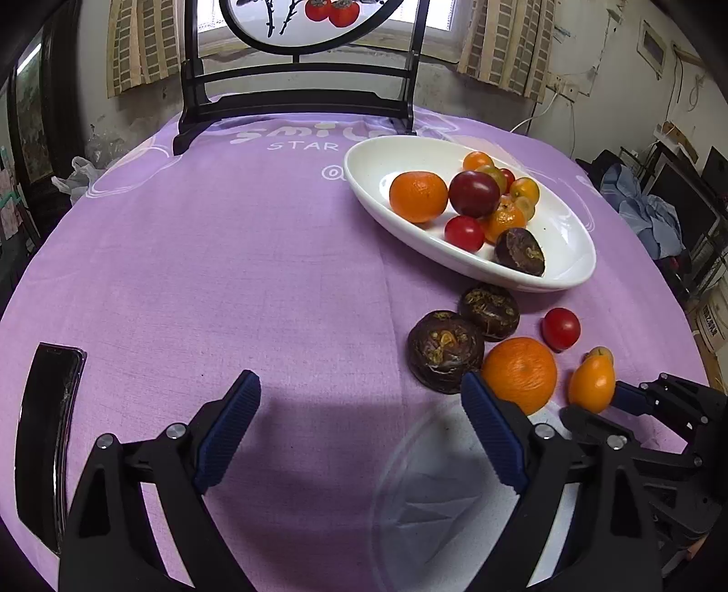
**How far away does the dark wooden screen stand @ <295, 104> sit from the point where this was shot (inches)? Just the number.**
13.6

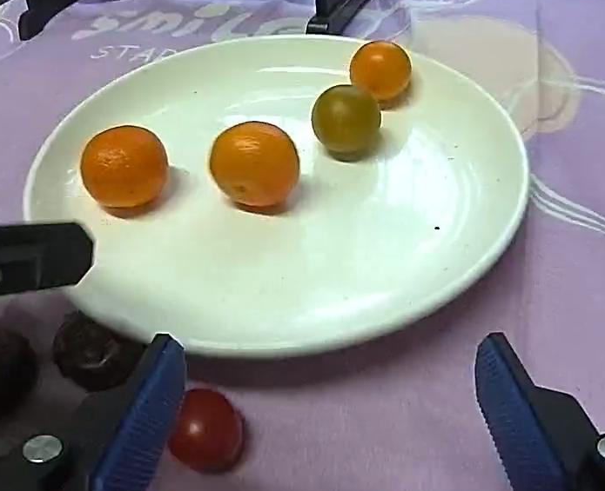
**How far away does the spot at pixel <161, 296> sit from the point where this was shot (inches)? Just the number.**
9.2

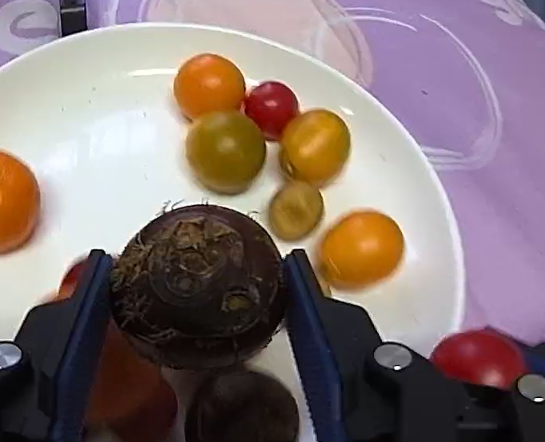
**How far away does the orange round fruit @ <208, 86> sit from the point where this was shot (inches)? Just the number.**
9.5

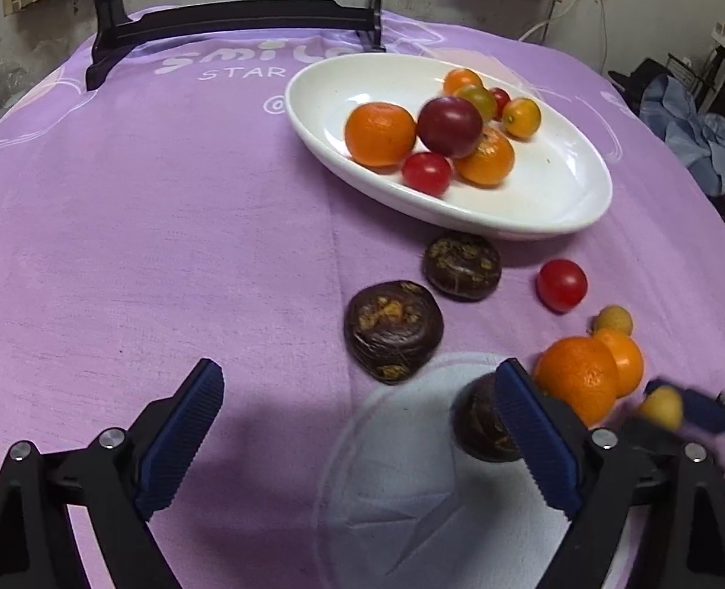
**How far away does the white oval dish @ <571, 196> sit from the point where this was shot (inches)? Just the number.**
9.4

